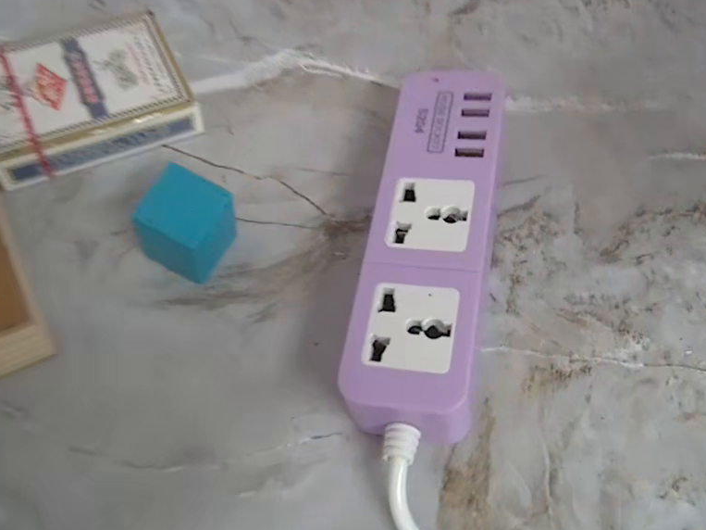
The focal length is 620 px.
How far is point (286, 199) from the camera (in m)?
0.292
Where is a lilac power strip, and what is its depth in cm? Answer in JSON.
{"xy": [423, 277], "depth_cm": 24.7}
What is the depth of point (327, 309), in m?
0.273
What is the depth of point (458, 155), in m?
0.275
